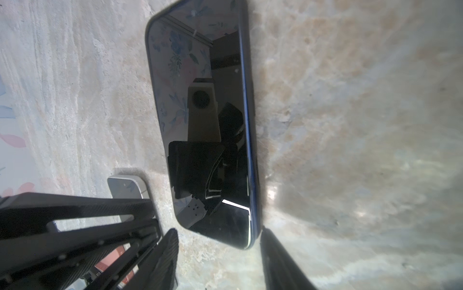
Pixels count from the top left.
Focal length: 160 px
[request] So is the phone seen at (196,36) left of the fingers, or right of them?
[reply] left
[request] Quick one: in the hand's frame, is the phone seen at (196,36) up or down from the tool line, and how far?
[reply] up: 98 mm
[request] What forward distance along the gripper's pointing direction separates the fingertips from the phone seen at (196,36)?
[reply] approximately 57 mm
